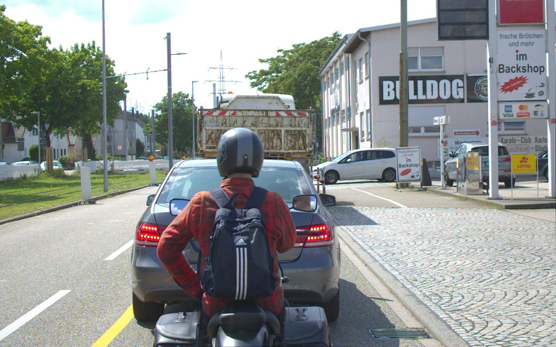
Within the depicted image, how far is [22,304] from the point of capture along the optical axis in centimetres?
1021

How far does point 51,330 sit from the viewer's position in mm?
8660

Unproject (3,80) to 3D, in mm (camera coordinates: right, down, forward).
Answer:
(-15309, -4972, 55612)

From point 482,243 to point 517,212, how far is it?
7.09 metres

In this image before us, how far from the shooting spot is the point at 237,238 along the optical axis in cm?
467

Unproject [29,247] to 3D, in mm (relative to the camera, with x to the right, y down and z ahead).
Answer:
(-4040, 1275, 16289)

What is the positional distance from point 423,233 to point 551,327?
9.37 m

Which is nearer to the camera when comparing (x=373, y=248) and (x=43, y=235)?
(x=373, y=248)

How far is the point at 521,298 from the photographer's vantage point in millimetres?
9945

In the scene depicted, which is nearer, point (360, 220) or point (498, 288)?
point (498, 288)

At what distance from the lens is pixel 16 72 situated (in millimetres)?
58069

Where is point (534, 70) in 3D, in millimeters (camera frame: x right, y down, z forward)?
(6644, -2547, 25508)

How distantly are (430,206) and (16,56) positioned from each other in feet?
124

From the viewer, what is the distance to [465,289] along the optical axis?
10.8 metres

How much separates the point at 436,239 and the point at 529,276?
195 inches

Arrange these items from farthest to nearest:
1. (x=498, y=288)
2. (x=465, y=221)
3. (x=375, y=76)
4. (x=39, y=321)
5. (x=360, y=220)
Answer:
1. (x=375, y=76)
2. (x=360, y=220)
3. (x=465, y=221)
4. (x=498, y=288)
5. (x=39, y=321)

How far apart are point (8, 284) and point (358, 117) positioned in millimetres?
52943

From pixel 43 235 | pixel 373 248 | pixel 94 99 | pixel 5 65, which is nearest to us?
pixel 373 248

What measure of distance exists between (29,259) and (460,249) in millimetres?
6414

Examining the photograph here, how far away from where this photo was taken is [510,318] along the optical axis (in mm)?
8949

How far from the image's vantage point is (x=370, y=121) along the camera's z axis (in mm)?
55953

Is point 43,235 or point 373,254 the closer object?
point 373,254

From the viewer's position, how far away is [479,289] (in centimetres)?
1070
